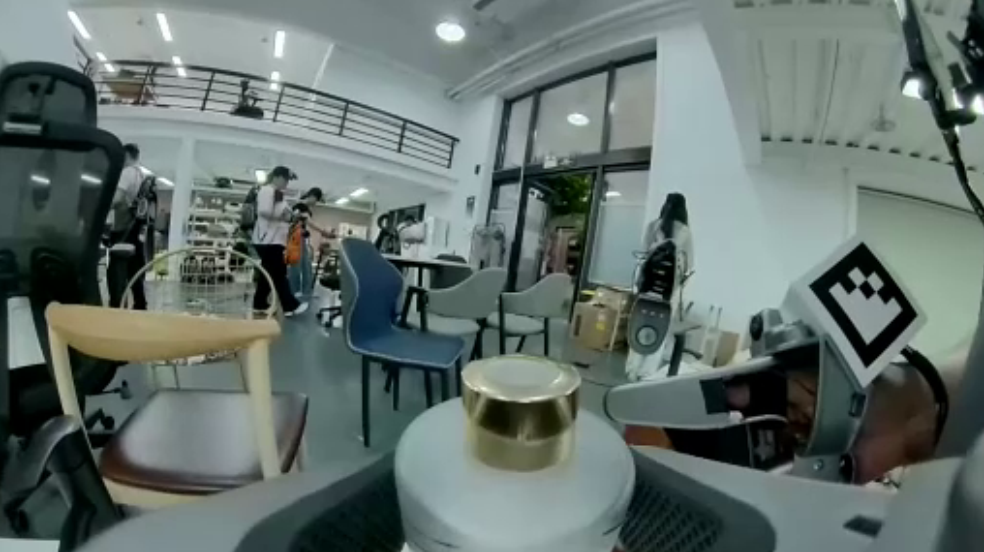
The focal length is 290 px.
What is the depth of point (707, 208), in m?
2.95
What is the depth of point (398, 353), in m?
1.02
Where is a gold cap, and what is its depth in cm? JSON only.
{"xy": [520, 409], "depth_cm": 5.7}
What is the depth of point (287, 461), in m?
0.40
